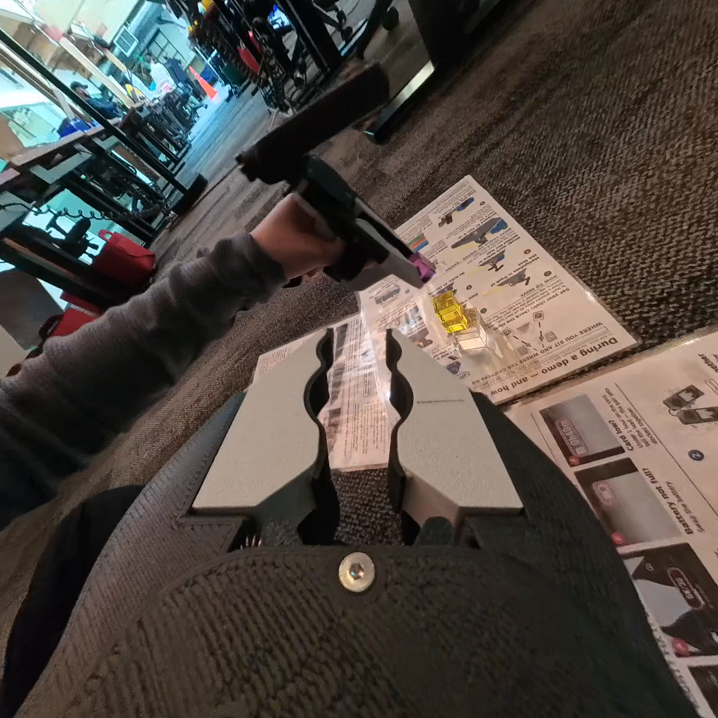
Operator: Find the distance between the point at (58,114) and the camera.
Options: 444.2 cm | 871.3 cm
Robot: 444.2 cm
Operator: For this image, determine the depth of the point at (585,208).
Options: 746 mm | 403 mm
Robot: 403 mm
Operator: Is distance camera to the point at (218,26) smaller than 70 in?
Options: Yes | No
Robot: No
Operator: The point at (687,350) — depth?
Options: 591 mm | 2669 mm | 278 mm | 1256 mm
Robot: 278 mm
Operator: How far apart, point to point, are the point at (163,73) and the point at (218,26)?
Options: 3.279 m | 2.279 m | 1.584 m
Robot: 2.279 m
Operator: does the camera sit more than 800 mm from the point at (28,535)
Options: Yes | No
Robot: Yes
